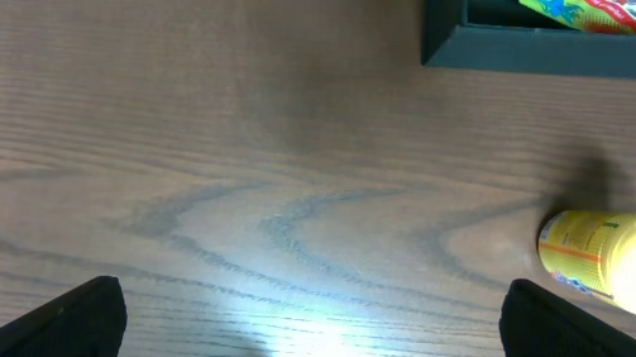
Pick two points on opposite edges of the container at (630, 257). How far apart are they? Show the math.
Real size ≈ 5.1 cm
Edge pixels: (624, 309), (625, 214)
Apparent size = √((625 − 624)² + (309 − 214)²) = 95 px
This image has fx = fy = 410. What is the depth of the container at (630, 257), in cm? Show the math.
Depth = focal length × real size / apparent size = 410 × 5.1 / 95 = 22.0 cm
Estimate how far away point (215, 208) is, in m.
0.309
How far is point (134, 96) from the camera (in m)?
0.317
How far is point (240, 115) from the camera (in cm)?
31.4
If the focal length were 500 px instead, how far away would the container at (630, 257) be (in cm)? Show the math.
Depth = focal length × real size / apparent size = 500 × 5.1 / 95 = 26.8 cm
